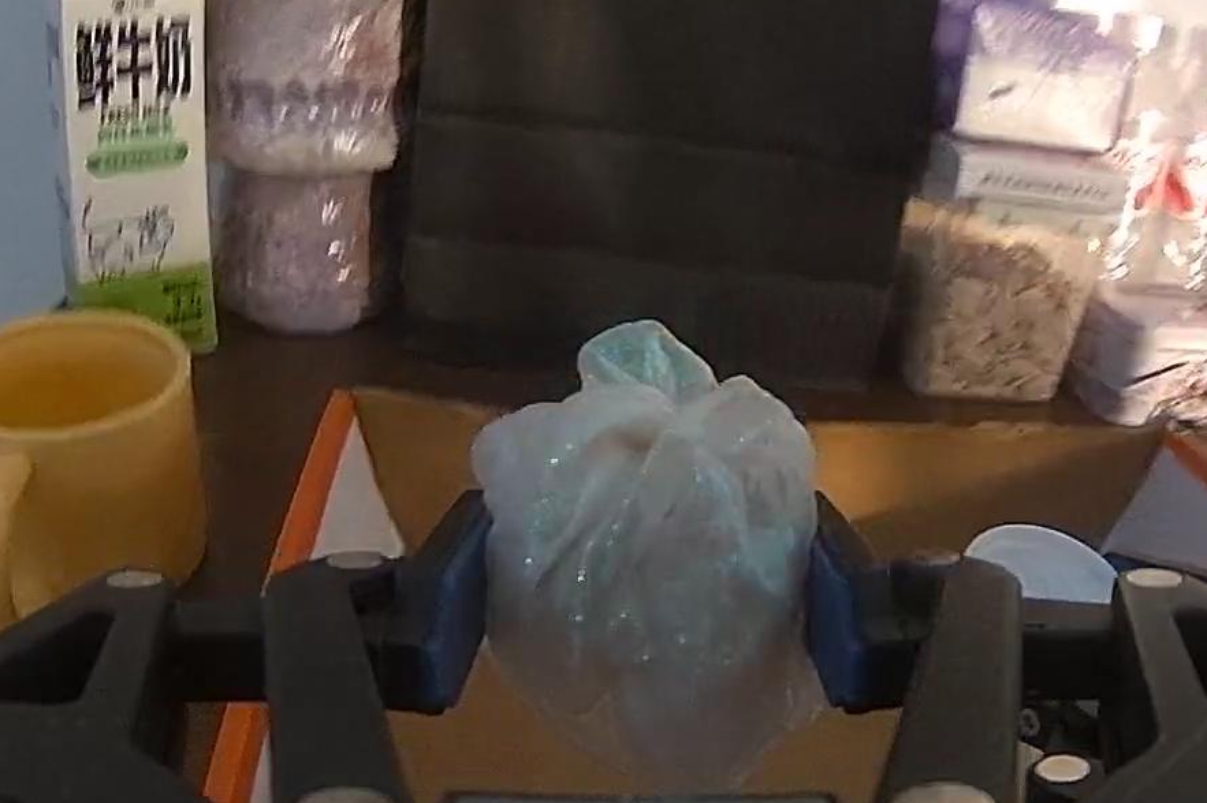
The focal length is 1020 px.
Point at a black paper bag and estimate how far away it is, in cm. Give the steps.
Pixel: (681, 64)
Edge pixels: (420, 29), (933, 93)
Apparent size = √((933 - 420)² + (93 - 29)²) = 517 px
True size ≈ 25.5 cm
Depth = focal length · true size / apparent size = 1020 · 25.5 / 517 = 50.3 cm
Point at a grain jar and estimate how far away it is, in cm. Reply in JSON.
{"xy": [990, 298], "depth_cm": 52.8}
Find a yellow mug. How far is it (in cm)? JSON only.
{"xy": [64, 458], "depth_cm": 27.3}
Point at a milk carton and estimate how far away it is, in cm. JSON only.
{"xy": [133, 122], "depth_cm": 43.2}
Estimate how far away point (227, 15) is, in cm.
45.8
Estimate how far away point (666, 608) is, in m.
0.118
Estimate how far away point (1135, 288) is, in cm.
57.7
